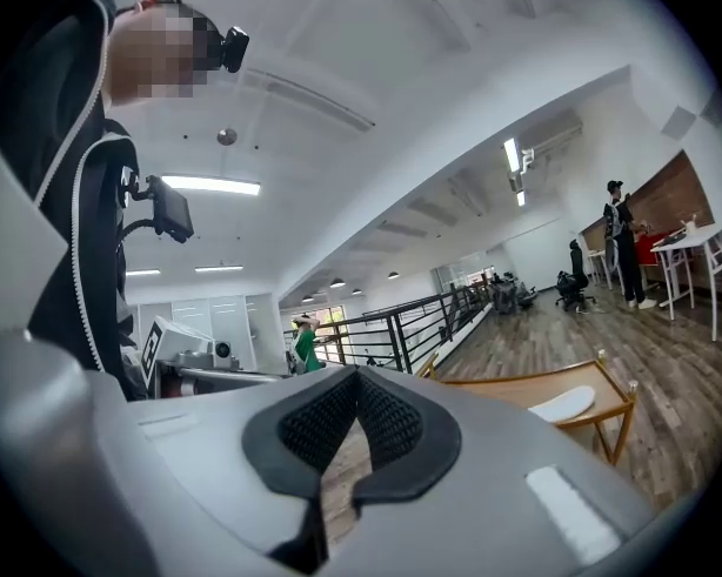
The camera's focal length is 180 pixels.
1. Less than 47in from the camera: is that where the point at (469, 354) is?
No.
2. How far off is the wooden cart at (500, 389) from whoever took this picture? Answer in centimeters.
50.0cm.
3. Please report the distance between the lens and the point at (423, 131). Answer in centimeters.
The point at (423, 131) sits about 140.6cm away.
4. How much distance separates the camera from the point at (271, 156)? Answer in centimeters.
212.1cm or so.
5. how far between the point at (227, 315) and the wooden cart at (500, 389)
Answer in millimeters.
Best guess: 5922mm.
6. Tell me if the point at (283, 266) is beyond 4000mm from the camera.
Yes.
